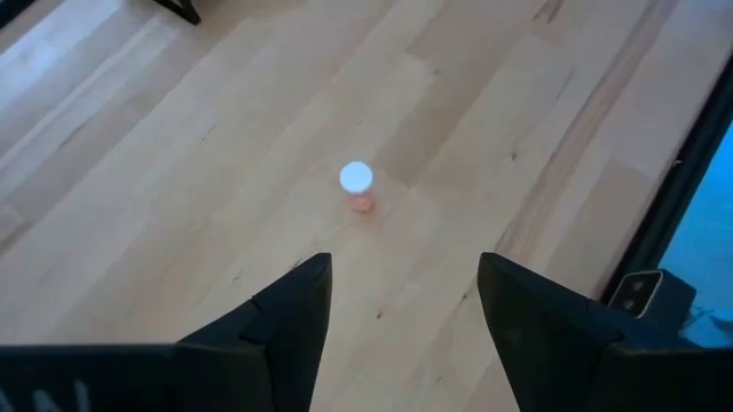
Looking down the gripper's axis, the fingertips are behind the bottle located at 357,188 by 7.4in.
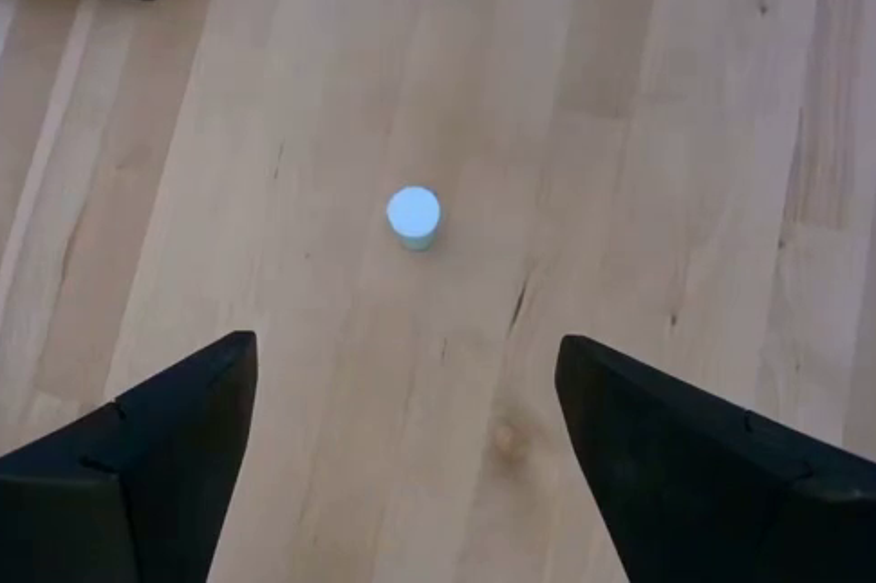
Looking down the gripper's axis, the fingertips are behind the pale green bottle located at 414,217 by 7.6in.
